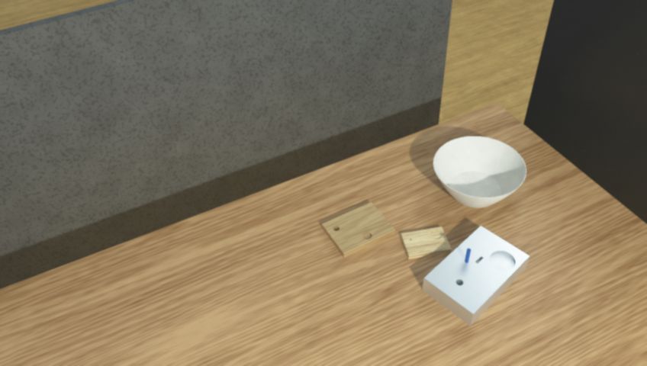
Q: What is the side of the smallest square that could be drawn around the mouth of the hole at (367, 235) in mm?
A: 18
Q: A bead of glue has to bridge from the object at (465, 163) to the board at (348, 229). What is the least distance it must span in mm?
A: 127
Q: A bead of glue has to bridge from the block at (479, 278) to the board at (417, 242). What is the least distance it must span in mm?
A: 17
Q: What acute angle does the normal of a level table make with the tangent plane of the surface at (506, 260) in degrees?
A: 89
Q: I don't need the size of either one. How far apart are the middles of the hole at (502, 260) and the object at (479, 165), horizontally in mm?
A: 208
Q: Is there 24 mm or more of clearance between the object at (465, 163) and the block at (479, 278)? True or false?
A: True
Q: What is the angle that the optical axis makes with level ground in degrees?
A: 45
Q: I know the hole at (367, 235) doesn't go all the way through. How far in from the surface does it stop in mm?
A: 5
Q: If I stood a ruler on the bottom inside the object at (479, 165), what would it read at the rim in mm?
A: 64
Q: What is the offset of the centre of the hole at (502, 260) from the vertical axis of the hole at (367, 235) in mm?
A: 246
